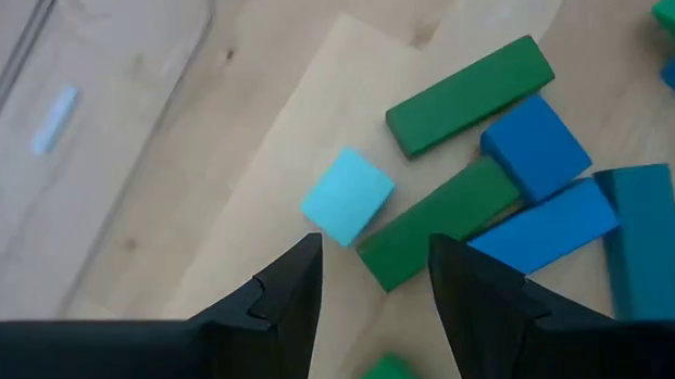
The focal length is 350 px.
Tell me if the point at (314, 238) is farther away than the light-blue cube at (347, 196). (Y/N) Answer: N
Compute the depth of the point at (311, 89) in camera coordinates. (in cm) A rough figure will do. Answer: Close to 18 centimetres.
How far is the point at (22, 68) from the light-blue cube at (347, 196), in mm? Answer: They're about 194 millimetres apart.
